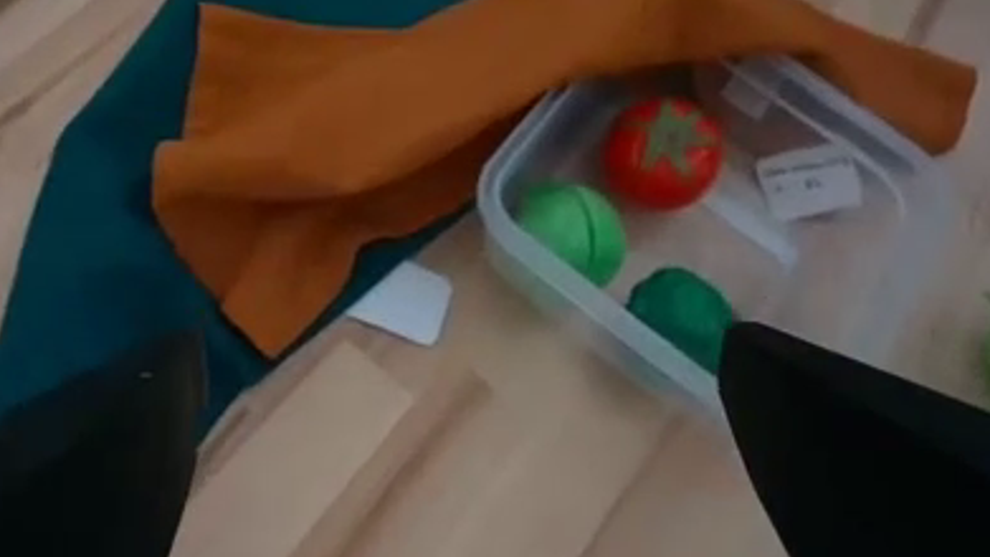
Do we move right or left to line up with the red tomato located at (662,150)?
Right.
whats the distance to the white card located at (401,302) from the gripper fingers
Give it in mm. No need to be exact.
~265mm.
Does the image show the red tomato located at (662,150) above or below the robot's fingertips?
Above.
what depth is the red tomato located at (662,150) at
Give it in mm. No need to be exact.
~375mm.
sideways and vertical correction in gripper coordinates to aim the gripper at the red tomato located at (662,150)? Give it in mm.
Right 112mm and down 40mm.
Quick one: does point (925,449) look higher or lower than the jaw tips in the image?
Lower.
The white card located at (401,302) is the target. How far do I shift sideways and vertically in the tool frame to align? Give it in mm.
Left 7mm and down 105mm.
